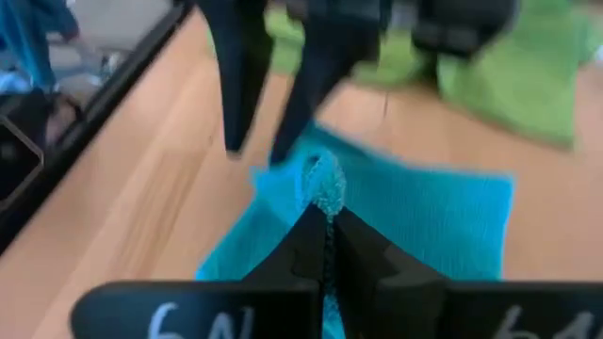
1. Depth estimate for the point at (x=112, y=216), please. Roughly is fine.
Approx. 20cm
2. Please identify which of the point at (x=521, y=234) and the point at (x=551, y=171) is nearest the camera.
The point at (x=521, y=234)
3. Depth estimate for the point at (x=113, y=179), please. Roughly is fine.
Approx. 21cm
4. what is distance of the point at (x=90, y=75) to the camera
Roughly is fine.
Approx. 27cm
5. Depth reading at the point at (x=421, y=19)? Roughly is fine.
Approx. 13cm
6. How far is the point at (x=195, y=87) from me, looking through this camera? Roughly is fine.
Approx. 28cm
